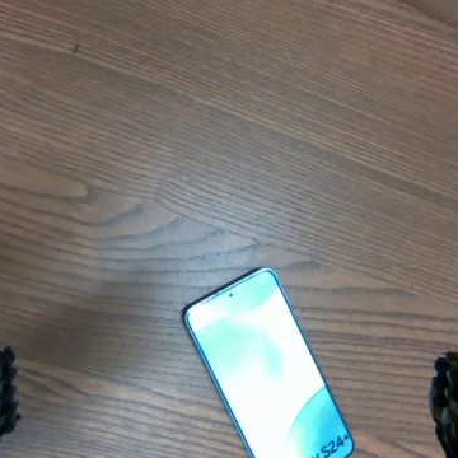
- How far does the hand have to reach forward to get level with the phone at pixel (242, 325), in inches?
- 6.6 in
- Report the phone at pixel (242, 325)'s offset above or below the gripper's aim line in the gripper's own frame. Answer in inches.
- down by 4.7 in
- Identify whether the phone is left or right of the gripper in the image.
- right
